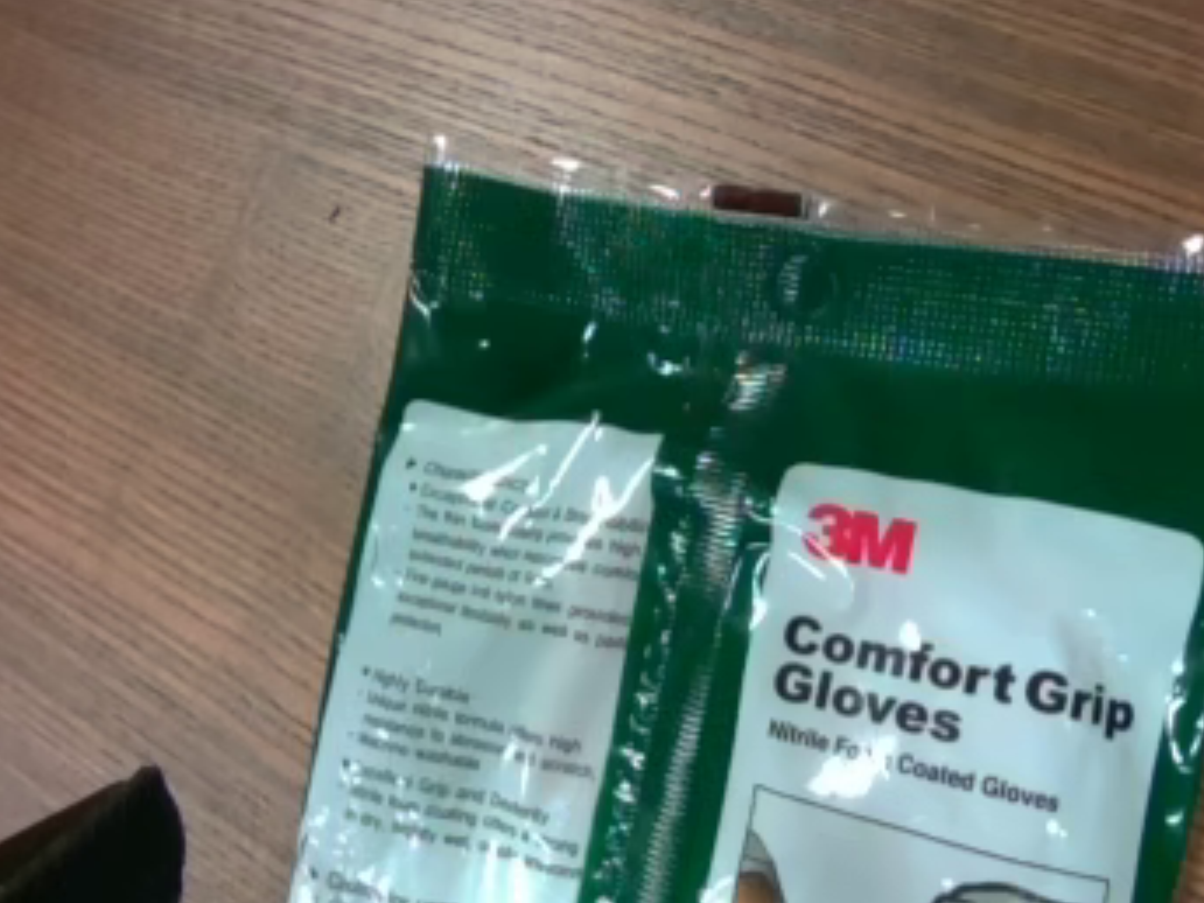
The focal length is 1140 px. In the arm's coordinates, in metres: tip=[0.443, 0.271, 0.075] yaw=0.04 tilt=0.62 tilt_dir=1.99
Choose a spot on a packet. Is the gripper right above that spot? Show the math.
Packet: pixel (813, 495)
Where the gripper would land: (852, 739)
Error right in the image ≈ -0.006 m
Error up in the image ≈ 0.035 m
Image right, in the arm's axes = (cos(yaw), sin(yaw)) = (cos(0.04), sin(0.04)) = (0.999, 0.040)
Image up, in the arm's axes = (-sin(yaw), cos(yaw)) = (-0.040, 0.999)
Move = error right · image right + error up · image up = -0.006 · (0.999, 0.040) + 0.035 · (-0.040, 0.999) = (-0.007, 0.035) m
Goal = tip + move = (0.443, 0.271) + (-0.007, 0.035) = (0.436, 0.306) m
Length of the move = √((-0.007)² + 0.035²) = 0.036 m
Lined up (within 0.02 m)? 0.036 ≥ 0.02, so no
